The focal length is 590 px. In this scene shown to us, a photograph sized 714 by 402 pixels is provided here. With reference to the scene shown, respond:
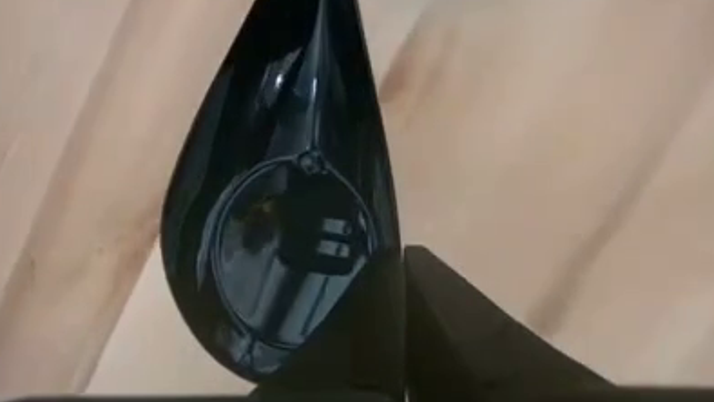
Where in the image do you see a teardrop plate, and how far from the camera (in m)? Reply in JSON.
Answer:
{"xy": [287, 212], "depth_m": 0.105}

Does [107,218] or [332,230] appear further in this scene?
[107,218]

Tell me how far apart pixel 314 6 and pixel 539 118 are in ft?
0.38

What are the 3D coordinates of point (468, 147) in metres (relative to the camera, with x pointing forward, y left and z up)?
(0.196, -0.037, 0.018)

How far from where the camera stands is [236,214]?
10.6 cm

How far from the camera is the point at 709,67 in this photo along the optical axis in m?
0.18

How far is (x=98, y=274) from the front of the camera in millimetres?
216

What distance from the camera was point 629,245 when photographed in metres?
0.20

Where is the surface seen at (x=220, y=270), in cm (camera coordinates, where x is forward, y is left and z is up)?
(10.9, 2.5, -1.3)

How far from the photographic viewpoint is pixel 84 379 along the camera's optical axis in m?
0.22

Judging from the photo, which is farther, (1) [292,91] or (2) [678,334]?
(2) [678,334]

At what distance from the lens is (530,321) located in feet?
0.67

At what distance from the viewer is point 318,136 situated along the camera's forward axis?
101 mm

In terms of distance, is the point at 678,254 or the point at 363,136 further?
the point at 678,254

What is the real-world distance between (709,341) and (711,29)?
0.10 metres

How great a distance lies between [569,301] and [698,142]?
0.218 ft

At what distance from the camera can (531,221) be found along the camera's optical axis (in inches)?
7.82

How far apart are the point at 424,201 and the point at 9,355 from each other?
169mm
